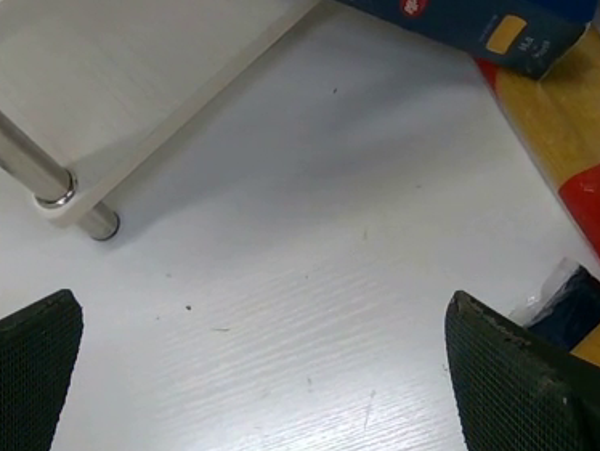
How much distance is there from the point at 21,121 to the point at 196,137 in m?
0.12

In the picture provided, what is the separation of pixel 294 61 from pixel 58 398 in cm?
39.6

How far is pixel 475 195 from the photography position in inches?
16.67

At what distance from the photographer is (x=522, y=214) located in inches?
16.25

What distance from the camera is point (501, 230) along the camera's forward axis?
411mm

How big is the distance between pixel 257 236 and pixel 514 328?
0.33 metres

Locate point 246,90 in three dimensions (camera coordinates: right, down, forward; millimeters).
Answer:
(-42, -104, 488)

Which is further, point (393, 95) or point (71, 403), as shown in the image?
point (393, 95)

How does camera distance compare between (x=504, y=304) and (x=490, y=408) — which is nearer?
(x=490, y=408)

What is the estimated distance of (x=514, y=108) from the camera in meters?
0.43

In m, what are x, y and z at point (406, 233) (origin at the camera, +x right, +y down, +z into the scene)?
(0.071, 0.005, 0.421)

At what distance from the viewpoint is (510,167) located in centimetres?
42.7

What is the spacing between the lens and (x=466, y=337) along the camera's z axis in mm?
128

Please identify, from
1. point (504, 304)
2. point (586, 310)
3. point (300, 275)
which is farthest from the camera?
point (300, 275)

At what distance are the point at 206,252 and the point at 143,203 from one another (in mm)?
66

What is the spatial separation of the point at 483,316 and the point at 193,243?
1.125 ft

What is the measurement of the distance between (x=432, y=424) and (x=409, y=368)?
0.115ft

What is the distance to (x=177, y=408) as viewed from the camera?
1.317 feet

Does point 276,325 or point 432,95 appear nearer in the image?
point 276,325

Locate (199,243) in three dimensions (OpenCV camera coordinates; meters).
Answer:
(-0.071, 0.012, 0.445)

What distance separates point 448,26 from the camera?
404 mm

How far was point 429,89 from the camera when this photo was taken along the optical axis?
46.1 centimetres

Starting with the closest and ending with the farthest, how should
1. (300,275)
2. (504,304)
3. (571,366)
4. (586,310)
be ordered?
(571,366) < (586,310) < (504,304) < (300,275)
